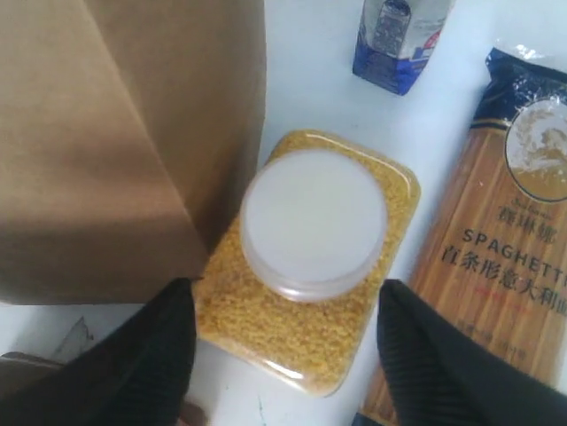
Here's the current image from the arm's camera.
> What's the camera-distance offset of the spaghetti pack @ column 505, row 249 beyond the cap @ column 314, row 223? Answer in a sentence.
The spaghetti pack @ column 505, row 249 is more remote from the camera than the cap @ column 314, row 223 by 4.7 in.
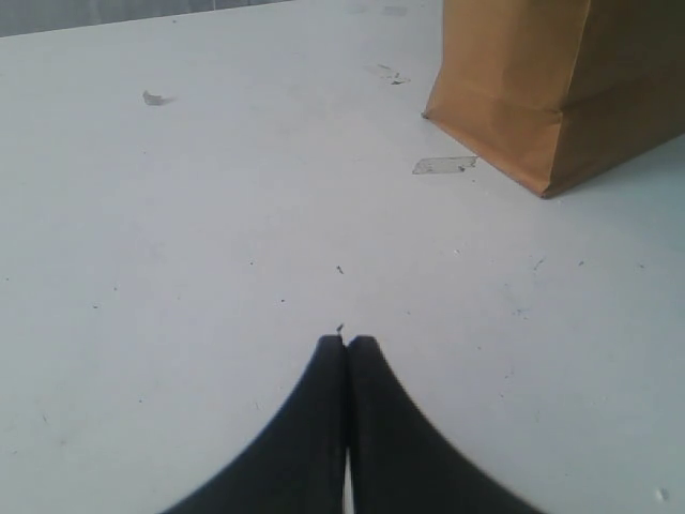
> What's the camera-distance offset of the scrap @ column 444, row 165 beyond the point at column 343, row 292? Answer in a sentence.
The scrap @ column 444, row 165 is more remote from the camera than the point at column 343, row 292 by 3.8 in.
